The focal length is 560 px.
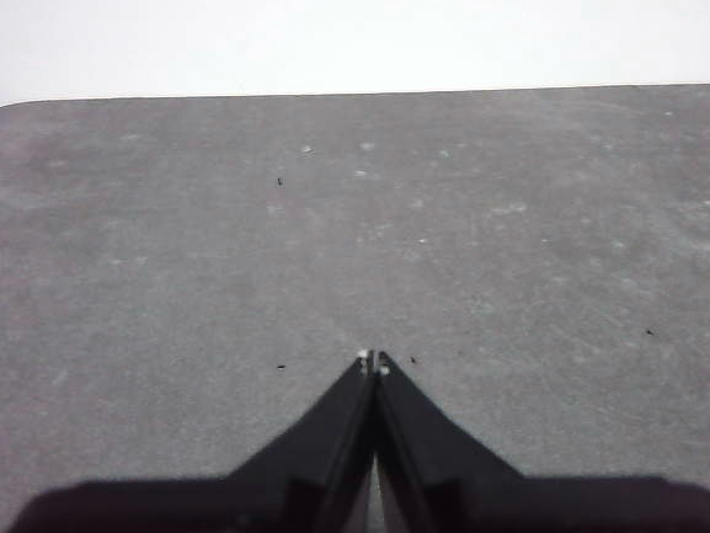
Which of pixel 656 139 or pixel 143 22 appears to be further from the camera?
pixel 143 22

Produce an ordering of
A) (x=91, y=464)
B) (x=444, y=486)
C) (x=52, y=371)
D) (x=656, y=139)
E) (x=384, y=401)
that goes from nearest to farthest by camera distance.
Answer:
(x=444, y=486), (x=384, y=401), (x=91, y=464), (x=52, y=371), (x=656, y=139)

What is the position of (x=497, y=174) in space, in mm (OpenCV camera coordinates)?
(138, -90, 536)

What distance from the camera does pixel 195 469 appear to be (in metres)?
0.257

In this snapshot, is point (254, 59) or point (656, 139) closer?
point (656, 139)

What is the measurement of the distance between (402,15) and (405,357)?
0.538m

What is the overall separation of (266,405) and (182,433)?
4.1 centimetres

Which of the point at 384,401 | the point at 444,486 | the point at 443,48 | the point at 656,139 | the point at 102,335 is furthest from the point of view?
the point at 443,48

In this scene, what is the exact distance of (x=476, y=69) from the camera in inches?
29.61

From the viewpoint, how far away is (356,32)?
2.333ft

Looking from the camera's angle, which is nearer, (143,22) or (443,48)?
(143,22)

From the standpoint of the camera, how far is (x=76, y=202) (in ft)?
1.569

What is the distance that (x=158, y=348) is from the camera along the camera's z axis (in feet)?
1.064

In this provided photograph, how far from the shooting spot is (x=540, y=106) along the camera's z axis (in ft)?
2.339

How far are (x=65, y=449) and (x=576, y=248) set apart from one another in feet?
1.158

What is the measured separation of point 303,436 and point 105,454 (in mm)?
212

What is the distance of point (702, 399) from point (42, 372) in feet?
1.153

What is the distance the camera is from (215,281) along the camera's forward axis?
1.249 feet

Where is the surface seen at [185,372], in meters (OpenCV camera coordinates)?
(-0.092, 0.058, 0.309)

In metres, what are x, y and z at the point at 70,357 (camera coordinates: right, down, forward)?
(-0.158, 0.051, 0.319)

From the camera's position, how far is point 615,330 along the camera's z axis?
33.8 centimetres

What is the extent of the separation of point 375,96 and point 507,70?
0.186 metres

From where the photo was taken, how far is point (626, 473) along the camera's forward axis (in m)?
0.254
